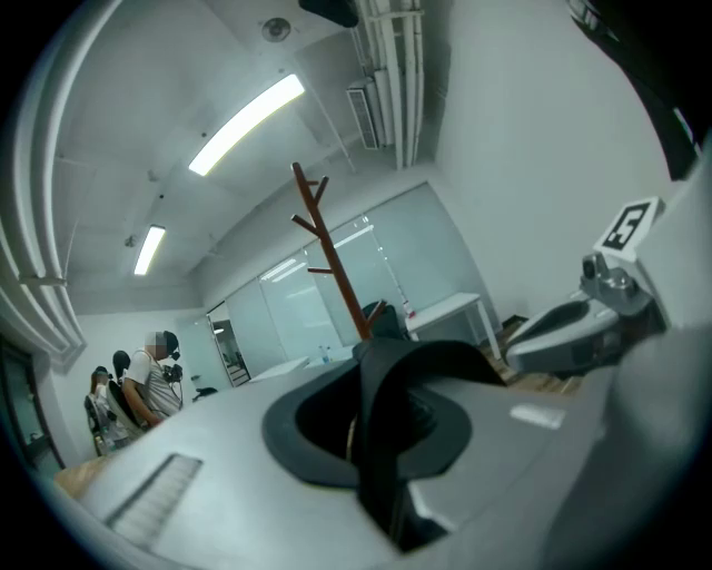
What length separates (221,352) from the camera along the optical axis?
10.193ft

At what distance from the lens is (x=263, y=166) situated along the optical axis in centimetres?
186.0

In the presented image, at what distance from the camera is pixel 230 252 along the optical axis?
2907mm

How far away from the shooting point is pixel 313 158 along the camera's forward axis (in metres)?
2.128

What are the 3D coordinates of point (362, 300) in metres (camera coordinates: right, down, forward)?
(0.059, 0.266, 2.347)

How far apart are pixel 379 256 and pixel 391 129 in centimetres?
165.2

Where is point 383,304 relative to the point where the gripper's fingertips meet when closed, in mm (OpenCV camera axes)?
(53, 3, 288)

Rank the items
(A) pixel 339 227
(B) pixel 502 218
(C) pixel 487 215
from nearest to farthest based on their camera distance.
(B) pixel 502 218, (C) pixel 487 215, (A) pixel 339 227

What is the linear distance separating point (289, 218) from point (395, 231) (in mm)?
1762

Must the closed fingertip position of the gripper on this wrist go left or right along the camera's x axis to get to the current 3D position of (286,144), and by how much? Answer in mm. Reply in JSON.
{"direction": "left", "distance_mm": 938}

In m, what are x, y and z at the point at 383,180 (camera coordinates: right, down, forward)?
(0.387, -1.537, 2.324)

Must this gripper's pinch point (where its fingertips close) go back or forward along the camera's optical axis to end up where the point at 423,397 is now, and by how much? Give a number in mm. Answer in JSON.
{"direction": "back", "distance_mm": 42}

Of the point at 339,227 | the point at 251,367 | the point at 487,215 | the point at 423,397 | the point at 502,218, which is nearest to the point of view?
the point at 423,397

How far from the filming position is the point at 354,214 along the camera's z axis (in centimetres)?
240.3

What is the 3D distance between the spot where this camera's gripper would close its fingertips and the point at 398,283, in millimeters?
2206

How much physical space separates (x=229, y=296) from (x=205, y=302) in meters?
0.993

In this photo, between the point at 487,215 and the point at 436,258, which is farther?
the point at 436,258

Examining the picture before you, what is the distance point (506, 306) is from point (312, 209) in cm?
272.8

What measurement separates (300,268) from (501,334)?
10.037 ft

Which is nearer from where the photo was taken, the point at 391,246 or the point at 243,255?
the point at 391,246

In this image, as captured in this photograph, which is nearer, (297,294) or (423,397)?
(423,397)

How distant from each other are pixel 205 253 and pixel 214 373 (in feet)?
8.583

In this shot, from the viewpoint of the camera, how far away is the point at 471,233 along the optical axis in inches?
80.64

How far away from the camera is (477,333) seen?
1892mm

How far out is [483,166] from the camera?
129.7 cm

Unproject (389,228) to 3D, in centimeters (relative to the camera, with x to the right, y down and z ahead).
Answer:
(45.4, -74.7, 229.6)

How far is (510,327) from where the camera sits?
5.816 ft
